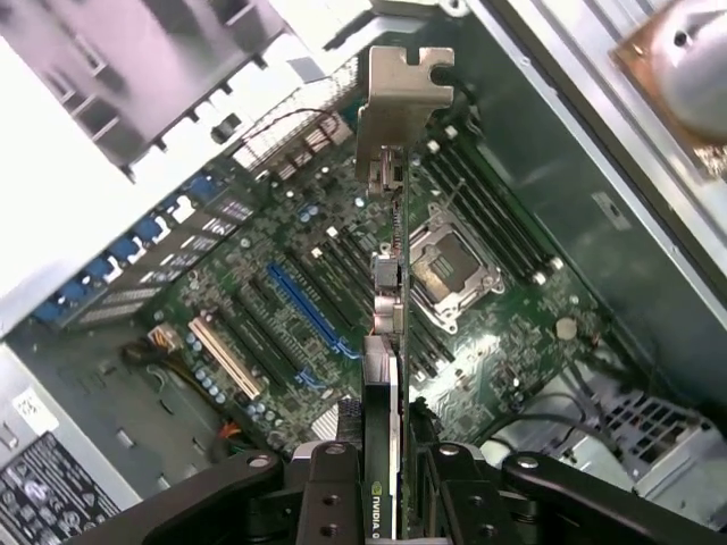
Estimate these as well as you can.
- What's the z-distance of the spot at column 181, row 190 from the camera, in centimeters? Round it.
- 28 centimeters.
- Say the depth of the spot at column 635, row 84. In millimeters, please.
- 427 millimeters.
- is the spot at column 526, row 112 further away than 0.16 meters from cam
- Yes.
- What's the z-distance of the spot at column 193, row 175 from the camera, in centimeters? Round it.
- 26 centimeters.
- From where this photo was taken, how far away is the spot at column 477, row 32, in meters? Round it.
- 0.26 meters.
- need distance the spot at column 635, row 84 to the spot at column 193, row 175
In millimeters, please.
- 418 millimeters.
